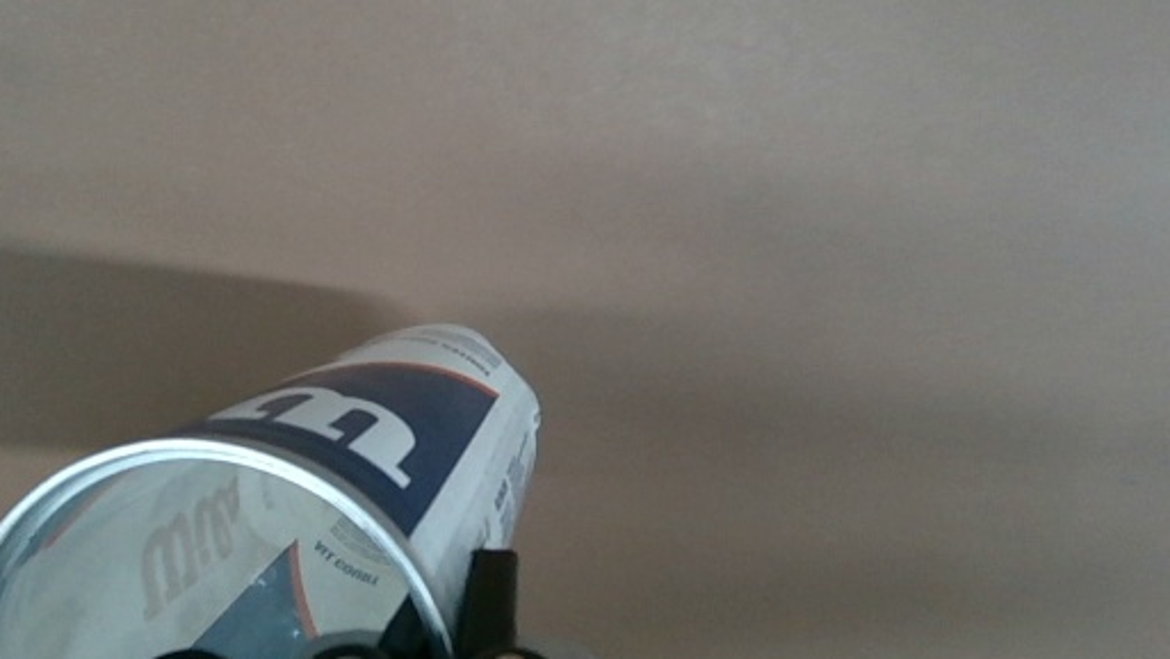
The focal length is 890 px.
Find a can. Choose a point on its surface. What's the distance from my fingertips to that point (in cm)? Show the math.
Where the fingertips would meet: at (464, 636), depth ≈ 16.4 cm
Can: at (256, 537), depth ≈ 19.6 cm
Forward = object depth - fingertip depth = 19.6 - 16.4 = 3.2 cm
Right of the fingertips ≈ -4.8 cm
Down from the fingertips ≈ -1.0 cm
Straight-line distance = √(forward² + right² + down²) = √(3.2² + (-4.8)² + (-1.0)²) = 5.9 cm
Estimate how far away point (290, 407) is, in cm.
15.3
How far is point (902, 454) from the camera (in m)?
0.466
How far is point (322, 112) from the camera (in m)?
0.337
